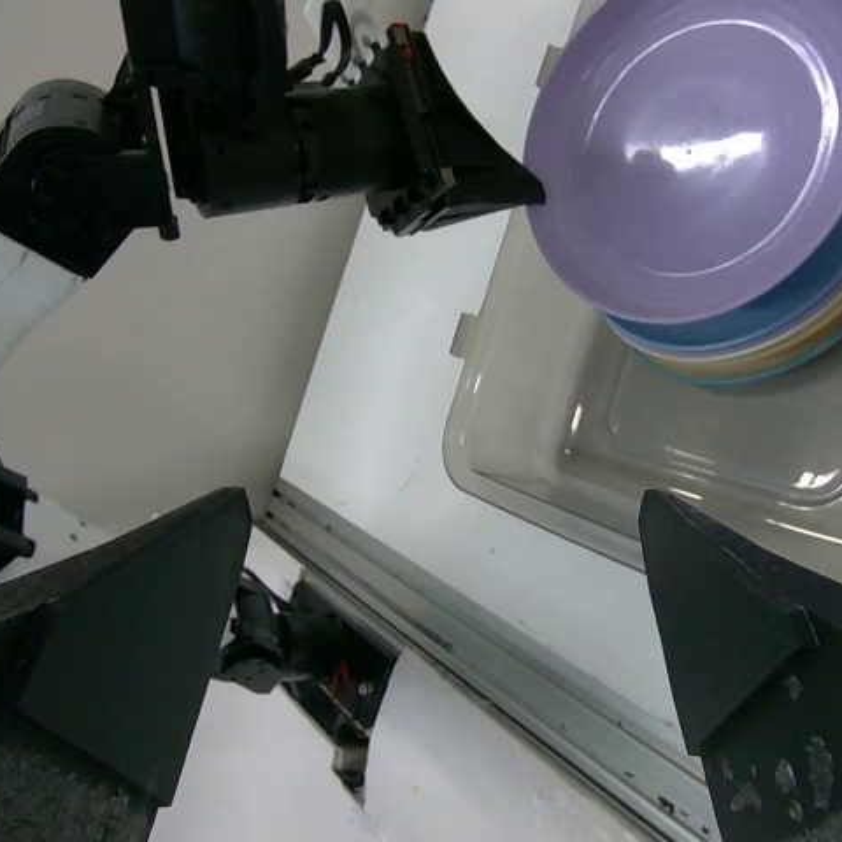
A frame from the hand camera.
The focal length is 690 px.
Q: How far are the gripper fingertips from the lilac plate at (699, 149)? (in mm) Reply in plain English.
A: 317 mm.
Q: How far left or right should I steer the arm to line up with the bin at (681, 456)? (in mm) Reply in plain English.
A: Estimate: 147 mm right.
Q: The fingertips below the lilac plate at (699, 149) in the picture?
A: Yes.
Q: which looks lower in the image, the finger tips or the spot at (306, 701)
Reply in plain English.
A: In the image, the spot at (306, 701) appears lower than the finger tips.
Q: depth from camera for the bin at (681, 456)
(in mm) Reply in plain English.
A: 458 mm, roughly.
